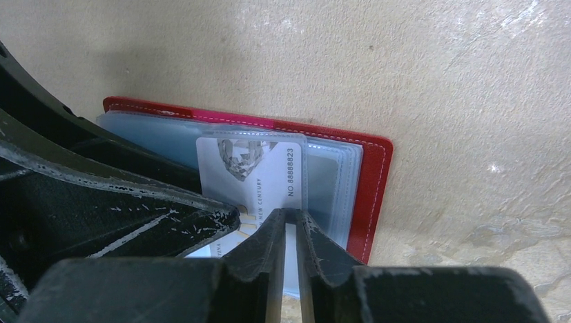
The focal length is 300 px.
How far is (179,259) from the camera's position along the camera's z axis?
0.033 m

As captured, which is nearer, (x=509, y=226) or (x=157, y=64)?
(x=509, y=226)

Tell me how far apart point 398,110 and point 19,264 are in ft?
0.491

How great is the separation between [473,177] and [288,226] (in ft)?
0.294

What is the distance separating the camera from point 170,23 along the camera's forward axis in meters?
0.148

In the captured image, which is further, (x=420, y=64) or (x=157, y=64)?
(x=157, y=64)

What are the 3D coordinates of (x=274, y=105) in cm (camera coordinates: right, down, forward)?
(-0.5, -2.7, 14.8)

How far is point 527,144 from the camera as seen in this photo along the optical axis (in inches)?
4.74

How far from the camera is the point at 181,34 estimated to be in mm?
149

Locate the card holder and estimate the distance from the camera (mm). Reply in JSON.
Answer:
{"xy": [373, 177], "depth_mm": 143}

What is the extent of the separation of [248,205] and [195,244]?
0.033 meters

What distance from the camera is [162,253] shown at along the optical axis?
132 mm

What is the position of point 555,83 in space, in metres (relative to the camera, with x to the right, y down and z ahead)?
(0.103, -0.030, 0.110)

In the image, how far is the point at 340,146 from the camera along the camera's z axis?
0.460ft

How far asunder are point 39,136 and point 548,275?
0.716ft

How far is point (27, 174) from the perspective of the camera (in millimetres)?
93

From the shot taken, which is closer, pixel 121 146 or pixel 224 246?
pixel 121 146

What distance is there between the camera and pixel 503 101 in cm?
11.8
